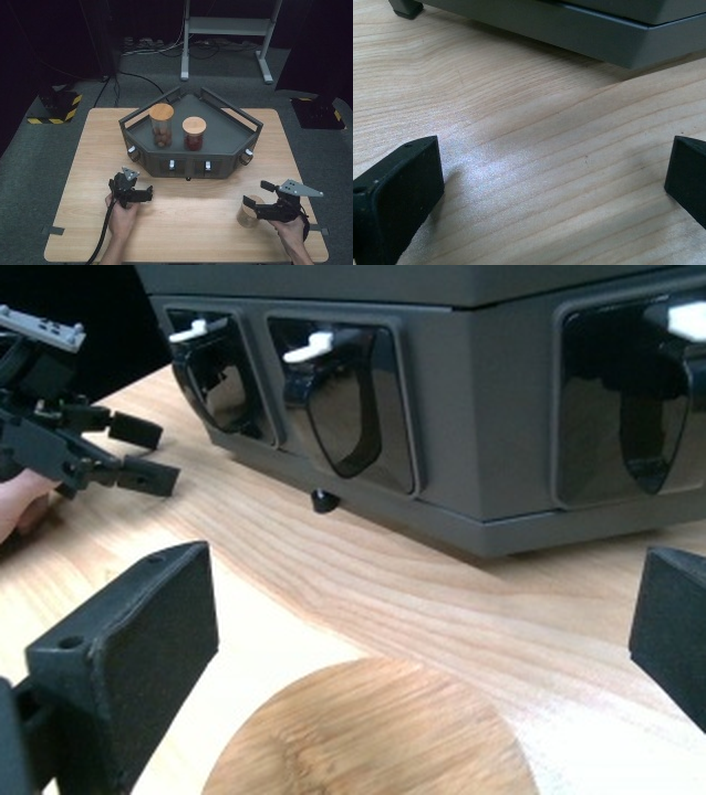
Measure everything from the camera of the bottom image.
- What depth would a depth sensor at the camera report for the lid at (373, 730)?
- 101 mm
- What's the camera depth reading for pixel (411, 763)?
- 94 mm
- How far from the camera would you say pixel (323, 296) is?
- 199 mm
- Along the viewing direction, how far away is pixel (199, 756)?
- 204 mm
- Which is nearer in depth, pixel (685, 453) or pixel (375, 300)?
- pixel (685, 453)
